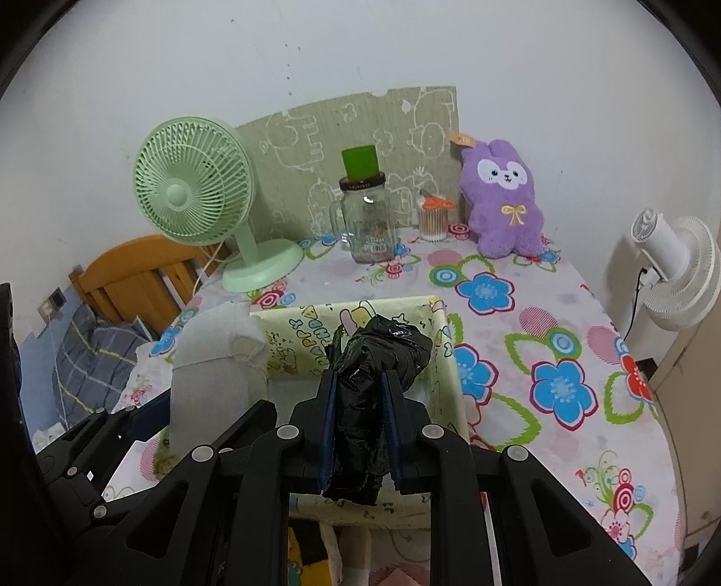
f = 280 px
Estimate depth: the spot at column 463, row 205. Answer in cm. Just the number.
50.8
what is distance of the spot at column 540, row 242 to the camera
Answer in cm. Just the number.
38.2
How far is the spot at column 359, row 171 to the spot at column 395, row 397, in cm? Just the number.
36.2
